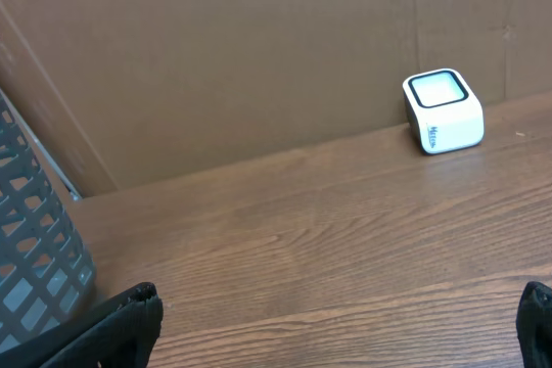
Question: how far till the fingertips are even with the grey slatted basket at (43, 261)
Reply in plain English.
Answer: Around 6.3 inches to go.

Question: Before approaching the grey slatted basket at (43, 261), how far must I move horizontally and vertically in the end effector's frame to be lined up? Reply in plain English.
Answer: Shift 9.8 inches left and 4.6 inches down.

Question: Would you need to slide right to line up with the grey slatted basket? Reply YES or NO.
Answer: NO

